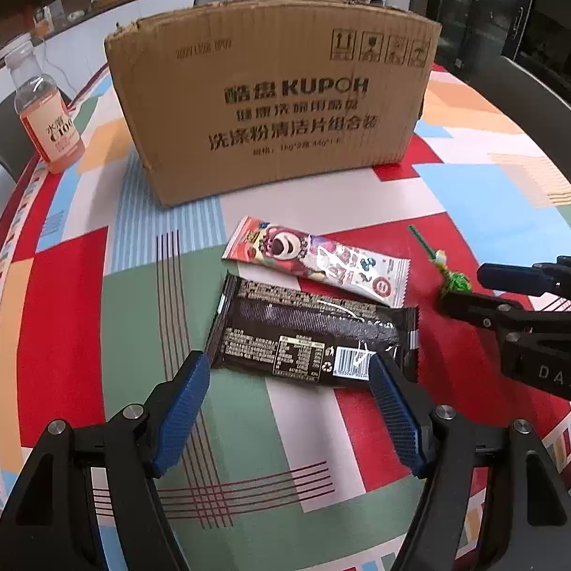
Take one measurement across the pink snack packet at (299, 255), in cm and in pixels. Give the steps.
True span ≈ 12.8 cm
Edges: (231, 237), (406, 285)
Span in the image = √((406 − 231)² + (285 − 237)²) = 181 px
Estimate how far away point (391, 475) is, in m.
0.132
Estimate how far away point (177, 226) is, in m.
0.217
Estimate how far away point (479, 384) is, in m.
0.155
